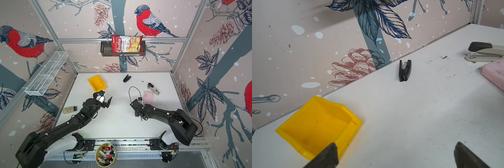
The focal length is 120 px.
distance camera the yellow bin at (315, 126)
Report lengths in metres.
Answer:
0.379 m
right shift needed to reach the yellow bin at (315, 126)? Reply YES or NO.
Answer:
NO
